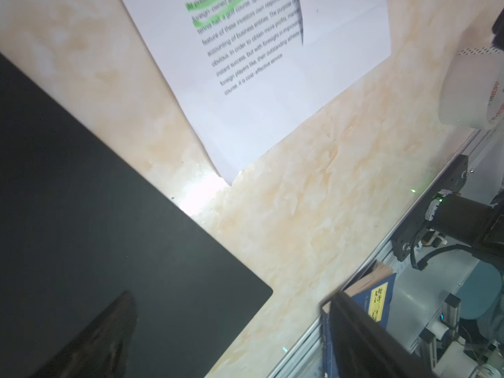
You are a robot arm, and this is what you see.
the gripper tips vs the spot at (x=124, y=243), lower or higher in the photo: Lower
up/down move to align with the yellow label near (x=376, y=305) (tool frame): 24.8 centimeters down
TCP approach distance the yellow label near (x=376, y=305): 17.2 centimeters
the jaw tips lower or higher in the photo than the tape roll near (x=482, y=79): Lower
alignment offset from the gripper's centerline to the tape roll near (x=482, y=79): 30.1 centimeters right; 6.1 centimeters up
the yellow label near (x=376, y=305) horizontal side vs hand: Right
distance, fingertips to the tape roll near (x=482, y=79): 38.0 centimeters
